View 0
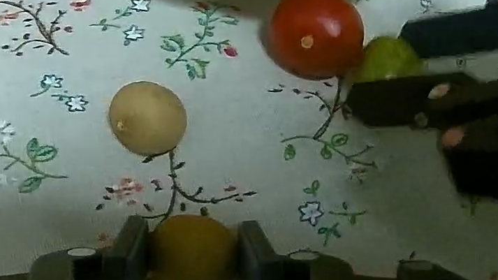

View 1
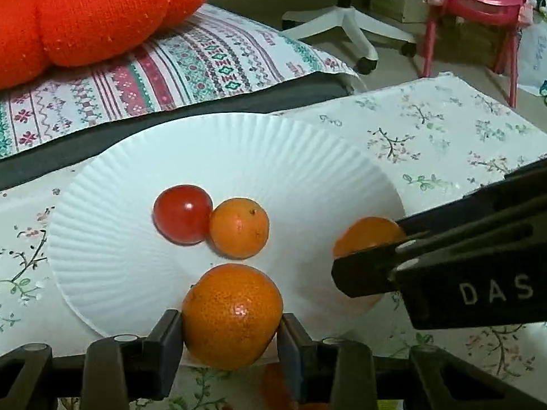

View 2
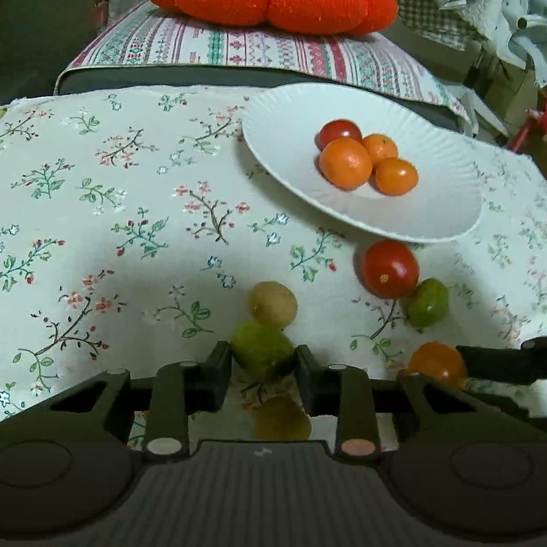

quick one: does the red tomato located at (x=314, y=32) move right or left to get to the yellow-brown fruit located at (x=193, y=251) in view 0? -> Left.
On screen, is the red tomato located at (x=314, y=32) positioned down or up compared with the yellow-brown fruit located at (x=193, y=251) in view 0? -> Up.
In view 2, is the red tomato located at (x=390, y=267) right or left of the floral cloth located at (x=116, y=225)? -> Right.
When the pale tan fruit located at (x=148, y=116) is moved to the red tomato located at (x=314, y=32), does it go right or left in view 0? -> Right.
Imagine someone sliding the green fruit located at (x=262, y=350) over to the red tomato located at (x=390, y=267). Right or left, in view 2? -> Right.
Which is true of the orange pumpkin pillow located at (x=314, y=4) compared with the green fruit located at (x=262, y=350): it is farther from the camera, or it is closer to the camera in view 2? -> Farther.
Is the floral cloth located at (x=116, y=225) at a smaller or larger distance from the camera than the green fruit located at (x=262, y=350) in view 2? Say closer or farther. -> Farther.
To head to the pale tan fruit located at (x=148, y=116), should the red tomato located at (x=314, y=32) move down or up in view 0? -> Down.
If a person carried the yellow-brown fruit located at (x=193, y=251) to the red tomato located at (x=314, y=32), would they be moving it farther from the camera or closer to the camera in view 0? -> Farther.
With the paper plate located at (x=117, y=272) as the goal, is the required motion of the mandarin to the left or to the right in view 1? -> Left.
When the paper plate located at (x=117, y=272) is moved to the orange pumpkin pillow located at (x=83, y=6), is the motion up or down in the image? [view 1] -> Up.
